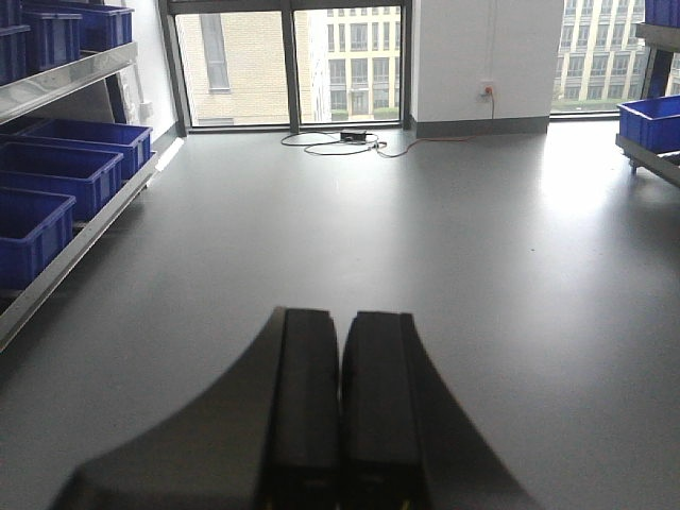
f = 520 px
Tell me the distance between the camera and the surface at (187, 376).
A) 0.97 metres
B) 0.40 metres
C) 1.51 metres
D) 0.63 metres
C
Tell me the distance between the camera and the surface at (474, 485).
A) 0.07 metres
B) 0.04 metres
A
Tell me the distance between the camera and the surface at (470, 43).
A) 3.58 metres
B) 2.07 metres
A
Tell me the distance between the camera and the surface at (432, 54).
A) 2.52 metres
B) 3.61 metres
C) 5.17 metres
B
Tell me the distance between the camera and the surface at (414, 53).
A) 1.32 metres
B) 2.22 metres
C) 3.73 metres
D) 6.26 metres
C
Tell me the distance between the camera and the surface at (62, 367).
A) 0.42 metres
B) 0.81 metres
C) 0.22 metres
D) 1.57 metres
D
